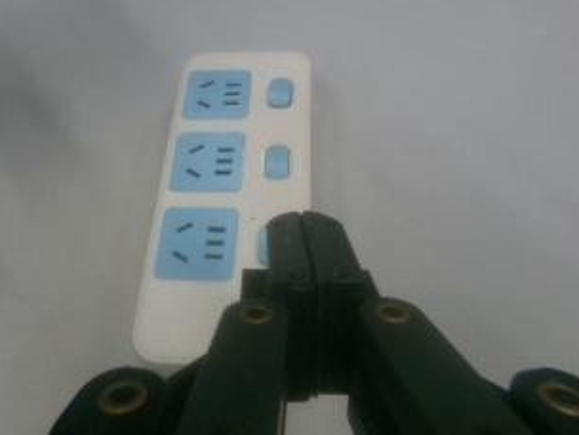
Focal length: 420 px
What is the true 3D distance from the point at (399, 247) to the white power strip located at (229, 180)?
3.5 inches
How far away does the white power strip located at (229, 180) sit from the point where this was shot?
7.5 inches
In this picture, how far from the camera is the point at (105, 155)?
9.2 inches
